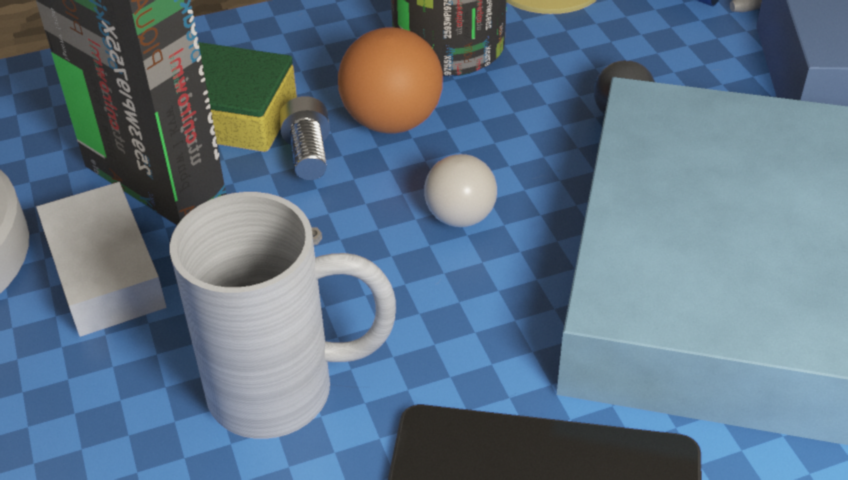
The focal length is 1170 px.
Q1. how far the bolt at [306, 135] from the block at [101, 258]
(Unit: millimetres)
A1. roughly 148 millimetres

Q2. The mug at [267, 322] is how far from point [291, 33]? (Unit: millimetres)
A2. roughly 359 millimetres

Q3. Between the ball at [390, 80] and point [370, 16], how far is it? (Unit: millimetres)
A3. roughly 157 millimetres

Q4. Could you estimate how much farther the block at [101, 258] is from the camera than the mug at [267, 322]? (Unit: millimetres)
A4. roughly 116 millimetres

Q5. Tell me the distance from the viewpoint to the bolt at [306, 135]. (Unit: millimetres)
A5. roughly 719 millimetres

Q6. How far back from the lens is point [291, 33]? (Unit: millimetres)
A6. roughly 838 millimetres

